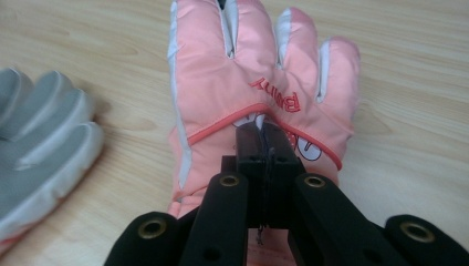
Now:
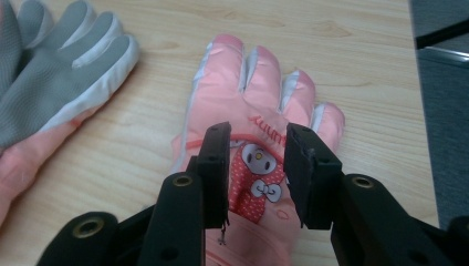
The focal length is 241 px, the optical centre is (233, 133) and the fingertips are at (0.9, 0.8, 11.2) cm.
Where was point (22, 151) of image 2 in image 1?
out of view
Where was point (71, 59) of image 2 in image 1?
[19, 157]
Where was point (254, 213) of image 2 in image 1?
out of view
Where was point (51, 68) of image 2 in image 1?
out of view
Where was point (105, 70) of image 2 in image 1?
[49, 177]
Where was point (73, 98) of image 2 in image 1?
[6, 213]
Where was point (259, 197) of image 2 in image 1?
out of view
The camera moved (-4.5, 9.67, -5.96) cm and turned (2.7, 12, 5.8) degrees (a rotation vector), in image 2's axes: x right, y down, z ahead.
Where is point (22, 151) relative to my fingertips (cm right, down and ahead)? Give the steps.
Match in image 1: out of view, so can't triangulate
Depth by eye ~ 15.1 cm
Right of the camera ~ -13.4 cm
Down from the camera ~ 1.1 cm
Offset = (right, down, depth) - fingertips = (-13.4, 1.1, 15.1) - (0.9, 0.8, 11.2) = (-14.3, 0.3, 3.9) cm
Is that point where the fingertips would close? no
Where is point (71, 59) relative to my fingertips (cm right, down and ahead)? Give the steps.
Match in image 1: (19, 157)
Lens distortion: small
Corrected for the turn = (19, 157) rotated by (-2.7, -12, -5.8) degrees = (-91, 207)
Shift in x = -91 - 71 = -162 px
Pixels from centre = -91 - 233 = -324 px
Depth = (focal length * move right - pixels from centre * move ahead) / shift = (241 * (-4.5) - (-324) * (-5.96)) / (-162) = (-1084.5 - 1931.04) / (-162) = -3015.54 / (-162) = 18.6 cm
Right of the camera ~ -12.7 cm
Down from the camera ~ -5.8 cm
Offset = (right, down, depth) - fingertips = (-12.7, -5.8, 18.6) - (0.9, 0.8, 11.2) = (-13.6, -6.6, 7.4) cm
Is that point where the fingertips would close? no
